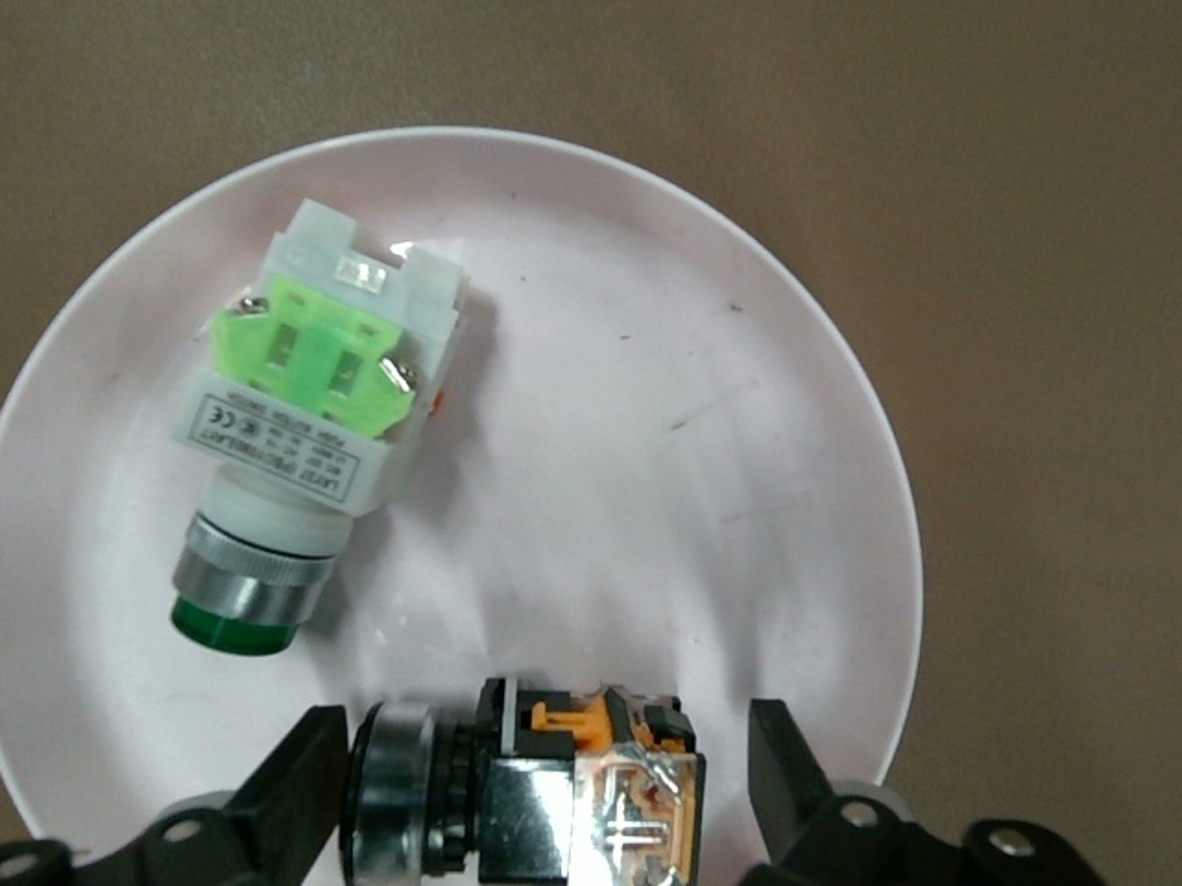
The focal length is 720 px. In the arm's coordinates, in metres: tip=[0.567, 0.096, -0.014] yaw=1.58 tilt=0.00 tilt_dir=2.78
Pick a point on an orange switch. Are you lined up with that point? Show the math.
Orange switch: pixel (538, 796)
Spot straight below the gripper: (551, 721)
Offset right in the picture ≈ -0.001 m
Offset up in the picture ≈ 0.000 m
Picture right, in the arm's axes = (cos(yaw), sin(yaw)) = (cos(1.58), sin(1.58)) = (-0.009, 1.000)
Picture up, in the arm's axes = (-sin(yaw), cos(yaw)) = (-1.000, -0.009)
Move = offset right * picture right + offset up * picture up = -0.001 * (-0.009, 1.000) + 0.000 * (-1.000, -0.009) = (0.000, -0.001) m
Target = tip + move = (0.567, 0.096) + (0.000, -0.001) = (0.567, 0.095) m
Distance to move = sqrt(0.000^2 + (-0.001)^2) = 0.001 m
Lined up (within 0.02 m)? 0.001 < 0.02, so yes
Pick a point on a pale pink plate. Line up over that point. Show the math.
Pale pink plate: pixel (702, 425)
Spot straight below the gripper: (551, 721)
Offset right in the picture ≈ 0.034 m
Offset up in the picture ≈ 0.068 m
Picture right, in the arm's axes = (cos(yaw), sin(yaw)) = (cos(1.58), sin(1.58)) = (-0.009, 1.000)
Picture up, in the arm's axes = (-sin(yaw), cos(yaw)) = (-1.000, -0.009)
Move = offset right * picture right + offset up * picture up = 0.034 * (-0.009, 1.000) + 0.068 * (-1.000, -0.009) = (-0.068, 0.033) m
Target = tip + move = (0.567, 0.096) + (-0.068, 0.033) = (0.499, 0.129) m
Distance to move = sqrt((-0.068)^2 + 0.033^2) = 0.076 m
Lined up to begin with (within 0.02 m)? 0.076 >= 0.02, so no
